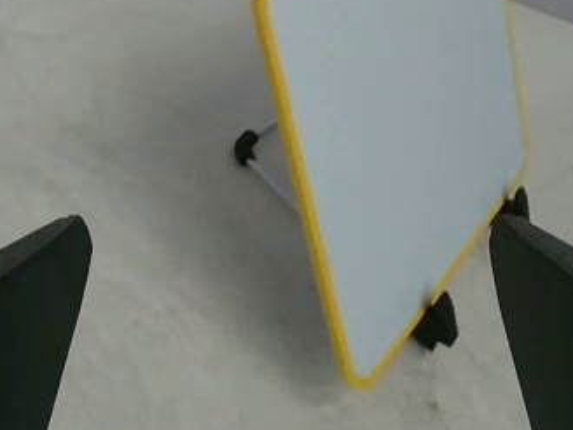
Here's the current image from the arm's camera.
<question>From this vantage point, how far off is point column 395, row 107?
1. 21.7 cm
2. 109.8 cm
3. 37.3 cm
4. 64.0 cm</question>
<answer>3. 37.3 cm</answer>
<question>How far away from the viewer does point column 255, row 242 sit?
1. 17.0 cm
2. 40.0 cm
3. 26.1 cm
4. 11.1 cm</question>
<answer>2. 40.0 cm</answer>
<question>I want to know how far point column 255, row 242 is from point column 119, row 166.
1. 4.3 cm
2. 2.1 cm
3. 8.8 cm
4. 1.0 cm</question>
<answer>3. 8.8 cm</answer>
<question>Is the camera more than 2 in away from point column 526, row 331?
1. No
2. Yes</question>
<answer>2. Yes</answer>
